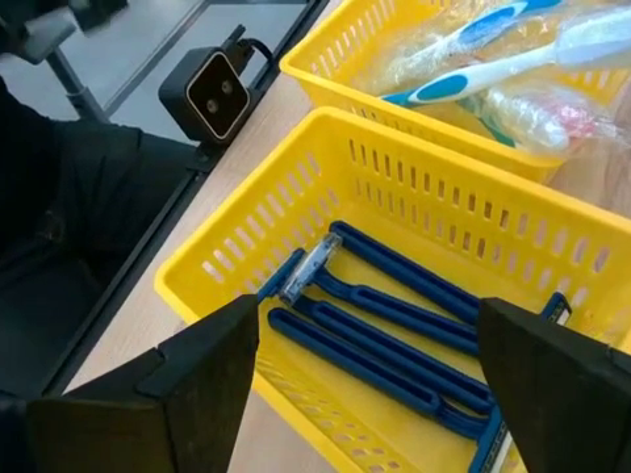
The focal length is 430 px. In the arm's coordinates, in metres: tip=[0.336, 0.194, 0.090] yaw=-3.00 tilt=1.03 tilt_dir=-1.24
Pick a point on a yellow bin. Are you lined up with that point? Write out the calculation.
Yellow bin: pixel (514, 241)
Going straight down, the gripper lands at: (408, 398)
Offset right in the image: about 0.052 m
Offset up in the image: about 0.051 m
Image right, in the arm's axes = (cos(yaw), sin(yaw)) = (cos(-3.00), sin(-3.00)) = (-0.990, -0.141)
Image up, in the arm's axes = (-sin(yaw), cos(yaw)) = (0.141, -0.990)
Move = offset right * image right + offset up * image up = 0.052 * (-0.990, -0.141) + 0.051 * (0.141, -0.990) = (-0.044, -0.058) m
Goal = tip + move = (0.336, 0.194) + (-0.044, -0.058) = (0.292, 0.136) m
Distance to move = sqrt((-0.044)^2 + (-0.058)^2) = 0.073 m
Lined up (within 0.02 m)? 0.073 >= 0.02, so no
